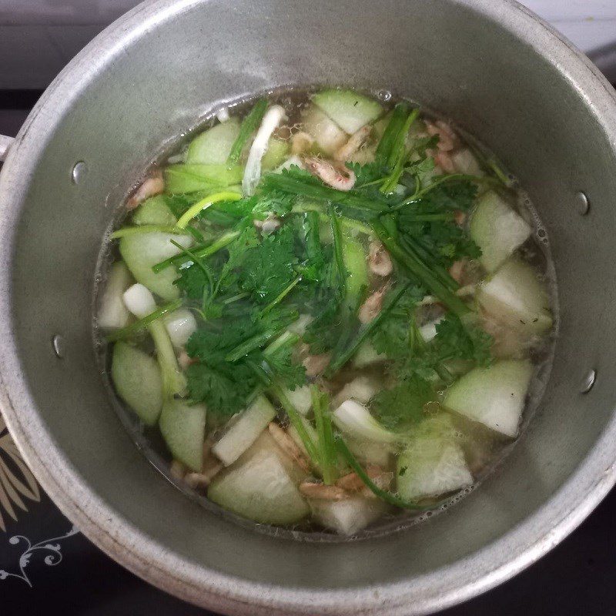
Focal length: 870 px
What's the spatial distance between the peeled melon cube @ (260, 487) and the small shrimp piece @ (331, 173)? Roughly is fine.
14 centimetres

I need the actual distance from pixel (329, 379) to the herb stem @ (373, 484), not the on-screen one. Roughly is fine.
5 centimetres

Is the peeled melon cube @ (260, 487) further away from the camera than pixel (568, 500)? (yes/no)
yes

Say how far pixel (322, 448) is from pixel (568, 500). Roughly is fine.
11 centimetres

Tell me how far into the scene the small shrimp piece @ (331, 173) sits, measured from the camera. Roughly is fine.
39 centimetres

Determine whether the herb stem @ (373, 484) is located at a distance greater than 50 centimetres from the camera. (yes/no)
no

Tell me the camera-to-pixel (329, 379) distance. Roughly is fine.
37 centimetres

